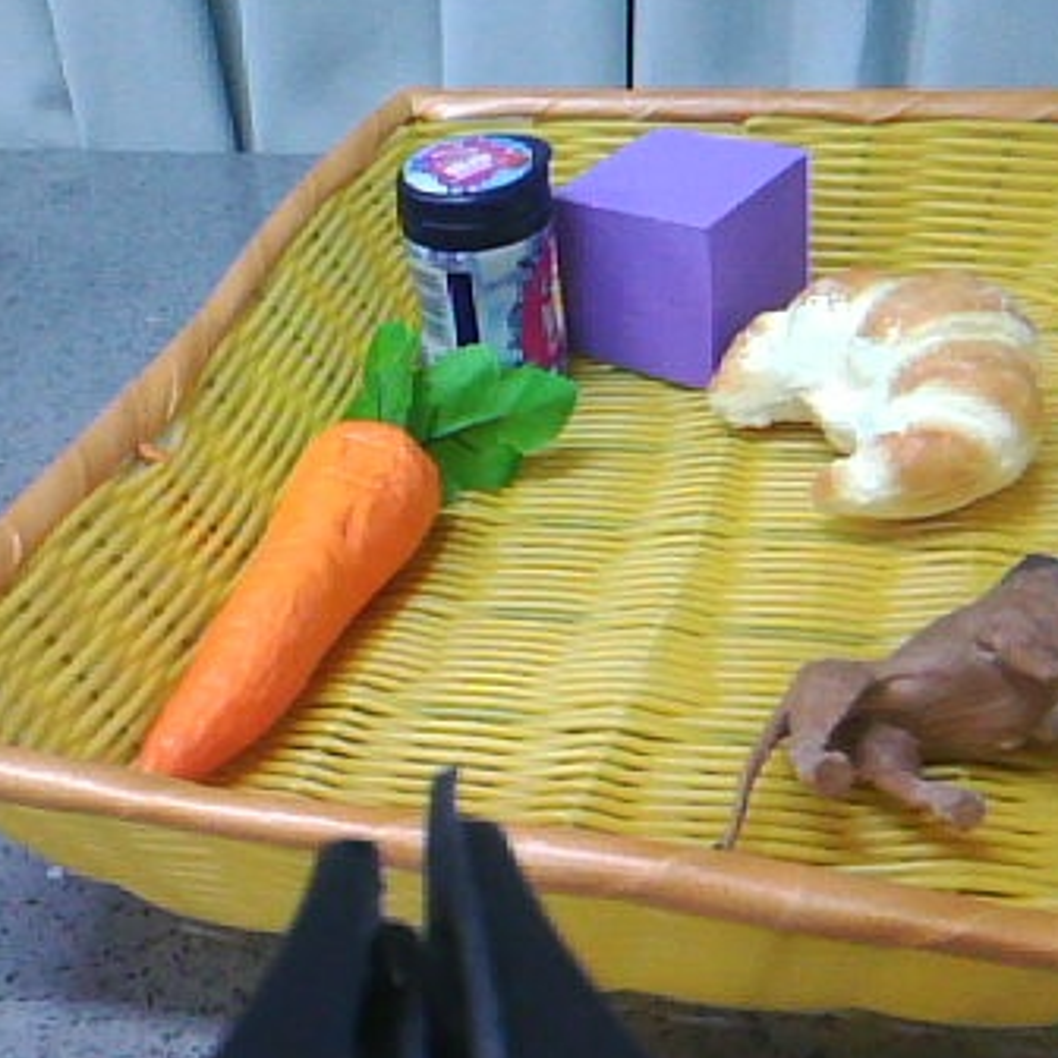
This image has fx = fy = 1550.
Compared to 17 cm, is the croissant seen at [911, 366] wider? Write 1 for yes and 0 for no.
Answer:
0
